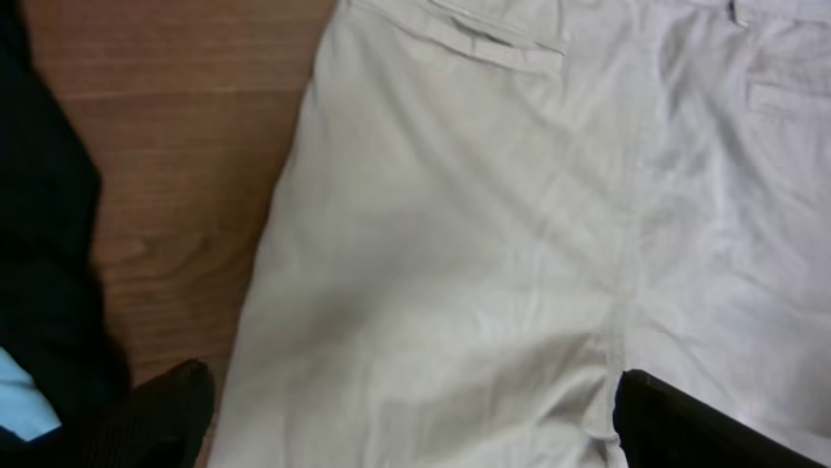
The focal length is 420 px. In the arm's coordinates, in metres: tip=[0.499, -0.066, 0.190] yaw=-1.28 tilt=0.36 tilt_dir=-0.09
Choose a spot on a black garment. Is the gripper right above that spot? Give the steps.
Black garment: at (56, 342)
Where the gripper would land: (375, 249)
Error right in the image ≈ -0.183 m
Error up in the image ≈ -0.047 m
Image right, in the arm's axes = (cos(yaw), sin(yaw)) = (cos(-1.28), sin(-1.28)) = (0.287, -0.958)
Image up, in the arm's axes = (-sin(yaw), cos(yaw)) = (0.958, 0.287)
Move = error right × image right + error up × image up = -0.183 × (0.287, -0.958) + (-0.047) × (0.958, 0.287) = (-0.098, 0.162) m
New position = tip + move = (0.499, -0.066) + (-0.098, 0.162) = (0.401, 0.096) m
Distance to move = √((-0.098)² + 0.162²) = 0.189 m
Lined up (within 0.02 m)? 0.189 ≥ 0.02, so no
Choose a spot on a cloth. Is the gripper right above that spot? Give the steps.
Cloth: at (549, 221)
Where the gripper would land: (375, 249)
Error right in the image ≈ 0.123 m
Error up in the image ≈ 0.020 m
Image right, in the arm's axes = (cos(yaw), sin(yaw)) = (cos(-1.28), sin(-1.28)) = (0.287, -0.958)
Image up, in the arm's axes = (-sin(yaw), cos(yaw)) = (0.958, 0.287)
Move = error right × image right + error up × image up = 0.123 × (0.287, -0.958) + 0.020 × (0.958, 0.287) = (0.054, -0.112) m
New position = tip + move = (0.499, -0.066) + (0.054, -0.112) = (0.553, -0.178) m
Distance to move = √(0.054² + (-0.112)²) = 0.124 m
Lined up (within 0.02 m)? 0.124 ≥ 0.02, so no
